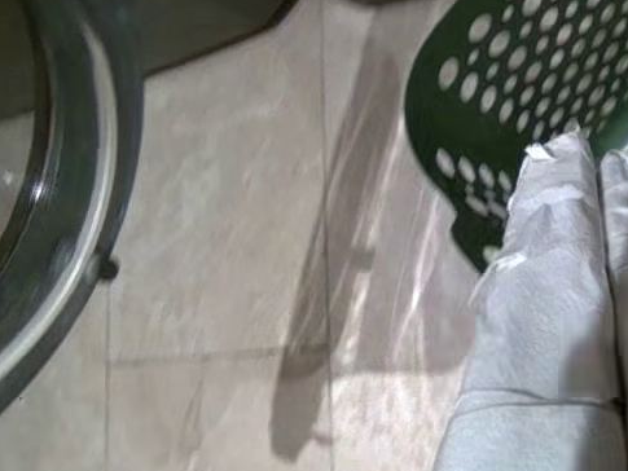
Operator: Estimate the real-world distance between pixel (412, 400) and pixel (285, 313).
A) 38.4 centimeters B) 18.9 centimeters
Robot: B
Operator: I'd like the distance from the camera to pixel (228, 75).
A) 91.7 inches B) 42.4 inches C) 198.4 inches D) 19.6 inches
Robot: B
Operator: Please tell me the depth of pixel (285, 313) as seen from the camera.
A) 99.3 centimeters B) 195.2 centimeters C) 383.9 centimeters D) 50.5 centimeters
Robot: A
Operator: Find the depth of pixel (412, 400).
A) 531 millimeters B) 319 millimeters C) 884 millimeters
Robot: C
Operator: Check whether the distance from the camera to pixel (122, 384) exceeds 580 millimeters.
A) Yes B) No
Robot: A
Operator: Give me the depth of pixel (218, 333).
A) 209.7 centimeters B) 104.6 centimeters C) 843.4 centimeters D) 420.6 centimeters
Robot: B
